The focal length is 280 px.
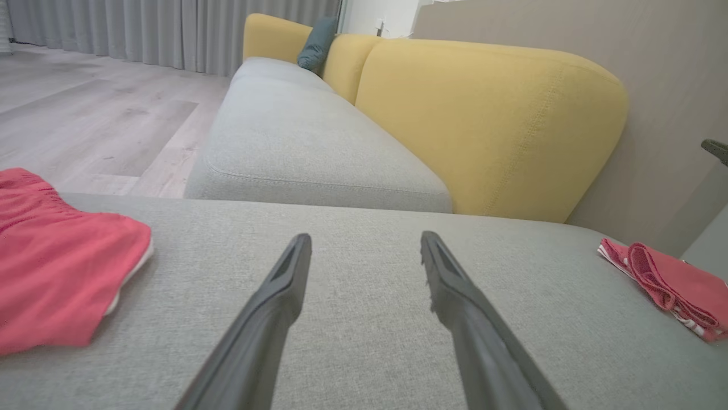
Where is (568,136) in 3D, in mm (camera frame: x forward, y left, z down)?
(566, -427, -168)

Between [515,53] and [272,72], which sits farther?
[272,72]

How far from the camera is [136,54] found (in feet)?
9.004

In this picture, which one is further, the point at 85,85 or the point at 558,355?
the point at 85,85

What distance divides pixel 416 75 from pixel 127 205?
35.94 inches

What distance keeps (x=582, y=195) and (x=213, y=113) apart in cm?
205.8

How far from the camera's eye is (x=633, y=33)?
0.628m

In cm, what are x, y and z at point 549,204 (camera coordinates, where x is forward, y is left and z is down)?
(66.6, -45.2, -3.2)

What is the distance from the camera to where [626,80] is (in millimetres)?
644

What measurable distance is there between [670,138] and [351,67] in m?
1.403

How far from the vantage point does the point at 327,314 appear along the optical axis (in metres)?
0.207

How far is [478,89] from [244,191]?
58.6 centimetres

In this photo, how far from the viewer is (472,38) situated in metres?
1.158

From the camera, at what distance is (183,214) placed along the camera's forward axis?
0.937 feet

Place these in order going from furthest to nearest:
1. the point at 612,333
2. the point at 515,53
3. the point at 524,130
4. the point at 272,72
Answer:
the point at 272,72 > the point at 515,53 > the point at 524,130 > the point at 612,333

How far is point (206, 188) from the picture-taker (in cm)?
47.1

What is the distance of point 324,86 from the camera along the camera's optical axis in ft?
5.144
